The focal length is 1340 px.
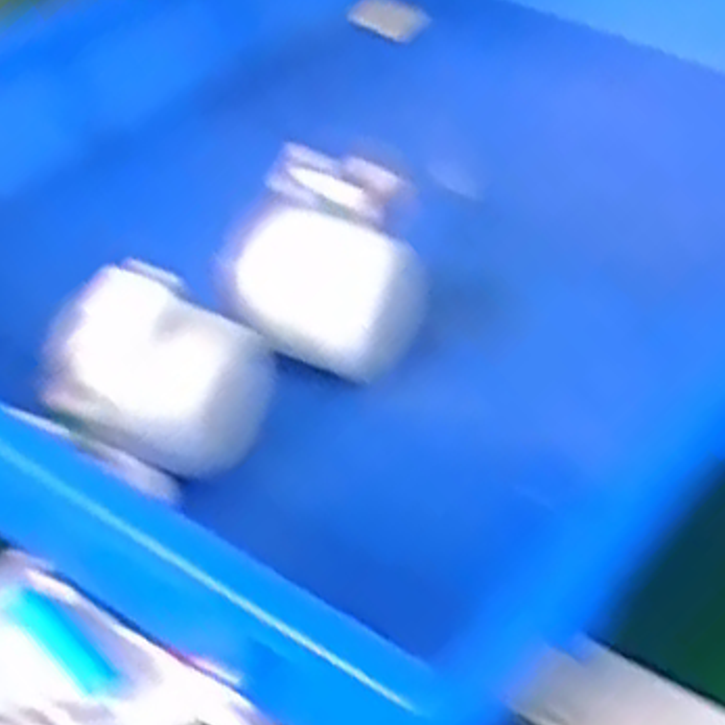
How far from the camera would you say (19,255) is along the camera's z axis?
0.626 metres

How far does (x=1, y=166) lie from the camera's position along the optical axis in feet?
1.966

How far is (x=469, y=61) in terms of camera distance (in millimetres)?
778

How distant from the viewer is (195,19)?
2.270 ft

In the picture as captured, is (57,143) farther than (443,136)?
No

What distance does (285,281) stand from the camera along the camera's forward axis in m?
0.506

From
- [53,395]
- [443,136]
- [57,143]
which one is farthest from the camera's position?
[443,136]

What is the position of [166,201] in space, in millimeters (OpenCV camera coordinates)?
(-103, -84, 696)

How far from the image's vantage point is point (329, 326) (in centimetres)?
50.5

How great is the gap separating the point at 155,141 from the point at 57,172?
0.068 m

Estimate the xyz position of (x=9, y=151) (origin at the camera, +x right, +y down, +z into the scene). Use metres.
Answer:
(-0.160, -0.095, 0.601)

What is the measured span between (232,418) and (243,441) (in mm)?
15

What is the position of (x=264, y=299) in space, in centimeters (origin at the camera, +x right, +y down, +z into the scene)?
(-3.7, -2.4, 50.4)

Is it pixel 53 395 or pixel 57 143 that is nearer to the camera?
pixel 53 395

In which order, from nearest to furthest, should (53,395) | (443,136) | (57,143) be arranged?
1. (53,395)
2. (57,143)
3. (443,136)

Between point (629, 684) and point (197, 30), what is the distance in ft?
1.379

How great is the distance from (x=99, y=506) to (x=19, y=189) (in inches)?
10.37

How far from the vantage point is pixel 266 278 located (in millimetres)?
506

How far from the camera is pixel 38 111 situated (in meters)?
0.609

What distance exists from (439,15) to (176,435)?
423 mm

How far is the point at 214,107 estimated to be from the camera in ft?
2.346

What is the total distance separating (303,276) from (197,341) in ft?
0.226

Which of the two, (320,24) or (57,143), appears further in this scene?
(320,24)
